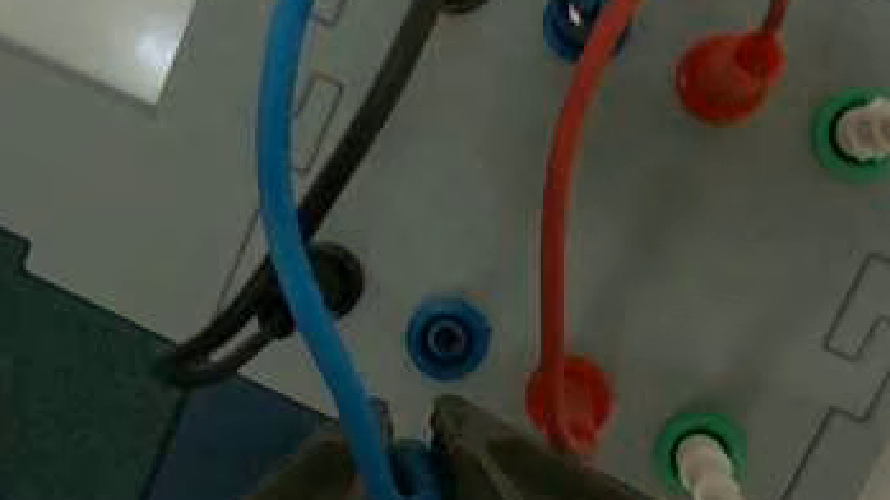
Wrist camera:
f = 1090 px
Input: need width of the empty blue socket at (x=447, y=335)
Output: approx. 0.6 inches
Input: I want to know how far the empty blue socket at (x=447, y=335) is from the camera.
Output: approx. 7.2 inches
